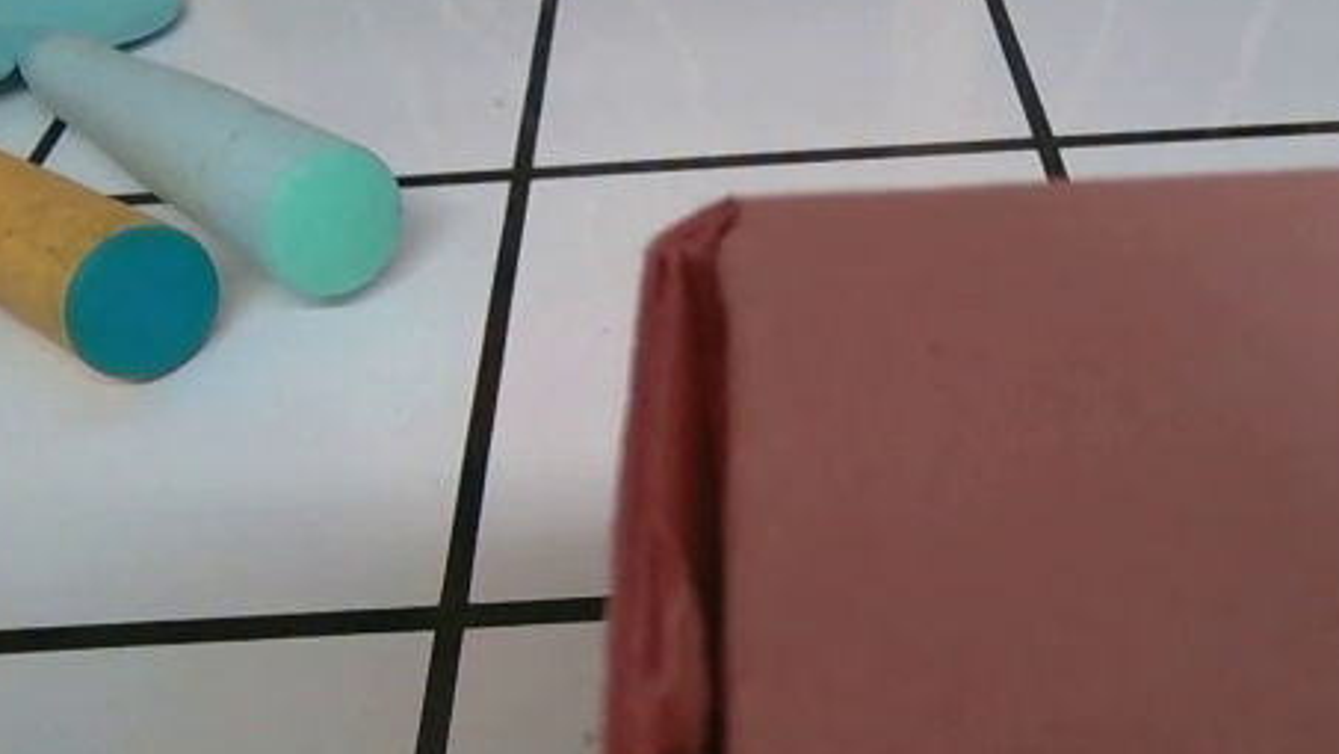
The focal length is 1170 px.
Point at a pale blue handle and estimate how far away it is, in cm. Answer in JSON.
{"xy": [291, 190], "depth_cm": 17.9}
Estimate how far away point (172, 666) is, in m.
0.153
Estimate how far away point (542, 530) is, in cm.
16.5
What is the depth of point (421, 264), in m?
0.205
